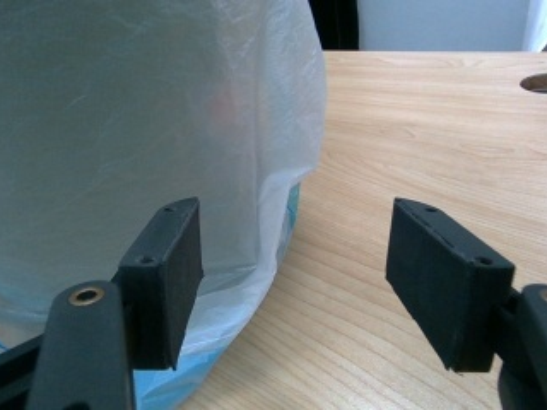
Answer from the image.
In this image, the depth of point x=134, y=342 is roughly 73 millimeters.
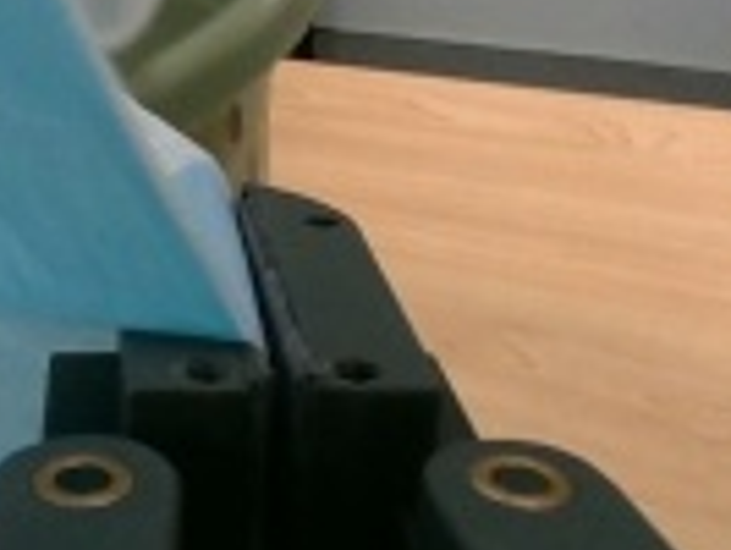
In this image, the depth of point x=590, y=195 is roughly 525 millimeters.
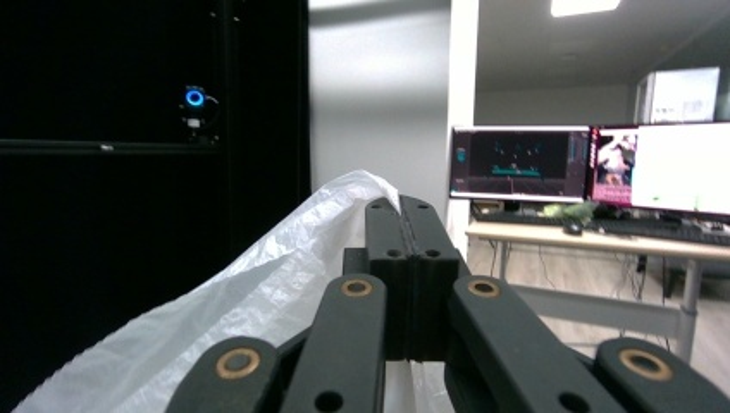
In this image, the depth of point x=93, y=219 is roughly 1183 millimeters.
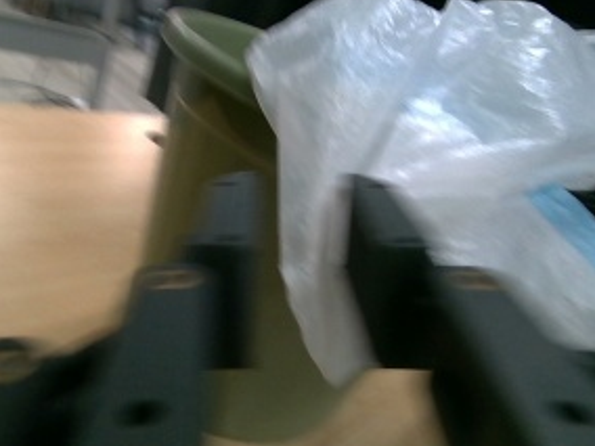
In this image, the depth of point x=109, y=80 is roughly 2675 millimeters.
